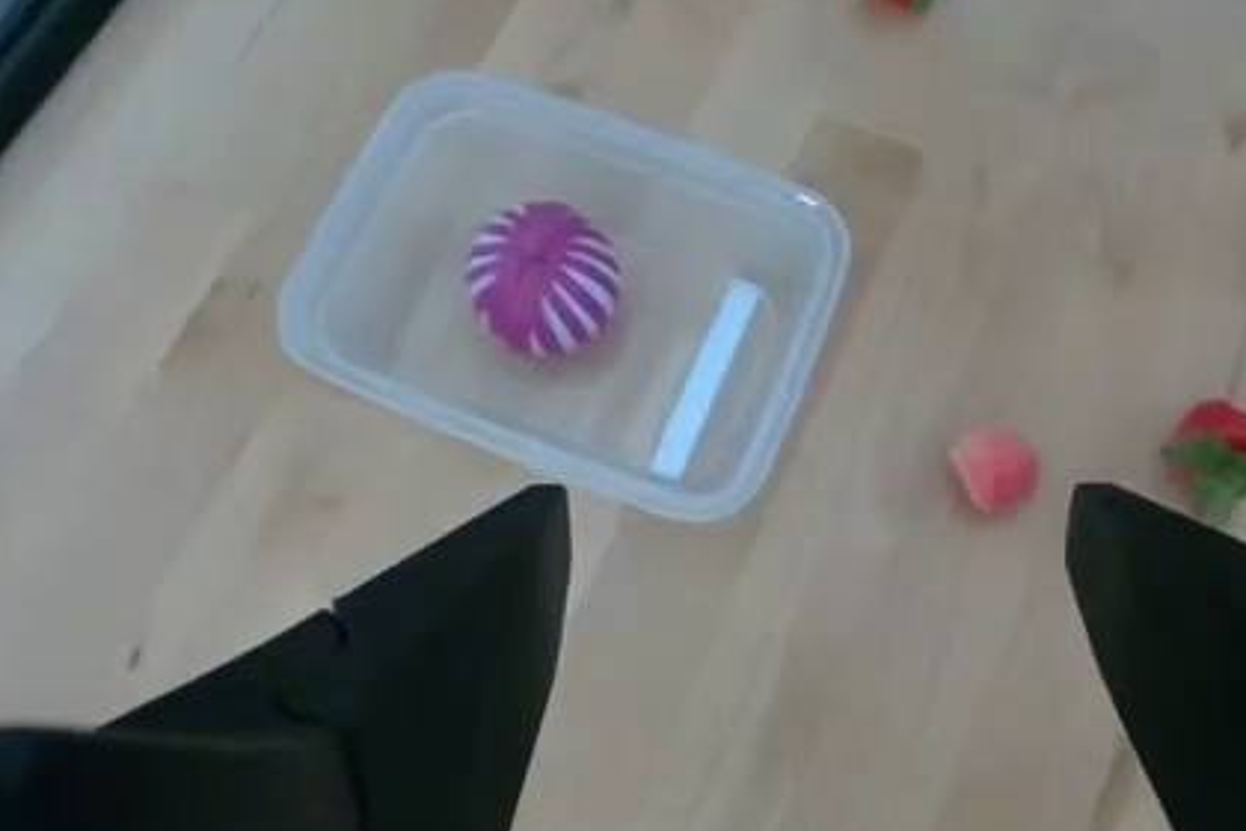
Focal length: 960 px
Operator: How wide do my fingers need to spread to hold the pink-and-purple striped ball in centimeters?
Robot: 5.6 centimetres
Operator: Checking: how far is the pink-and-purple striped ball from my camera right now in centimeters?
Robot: 33.1 centimetres
